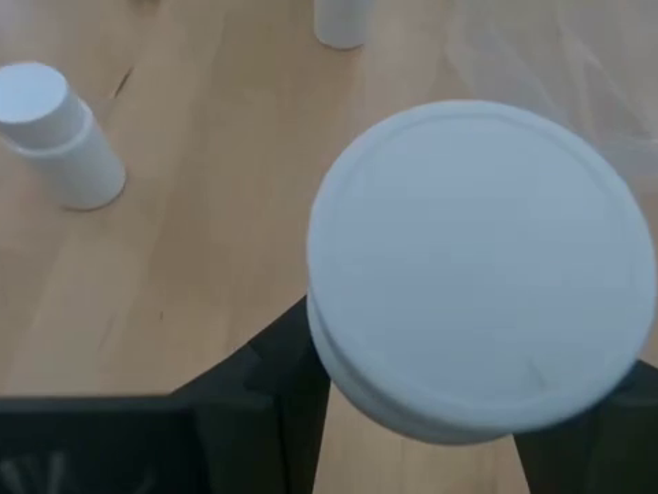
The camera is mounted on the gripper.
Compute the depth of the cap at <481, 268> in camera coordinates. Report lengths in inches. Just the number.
2.4
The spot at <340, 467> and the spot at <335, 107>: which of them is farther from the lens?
spot at <335, 107>
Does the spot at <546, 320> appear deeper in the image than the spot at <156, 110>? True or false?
false
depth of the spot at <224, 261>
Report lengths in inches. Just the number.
9.7
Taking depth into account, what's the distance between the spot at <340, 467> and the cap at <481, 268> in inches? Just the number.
7.0
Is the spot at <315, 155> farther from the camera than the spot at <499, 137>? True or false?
true
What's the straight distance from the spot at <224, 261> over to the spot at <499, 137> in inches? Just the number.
7.9
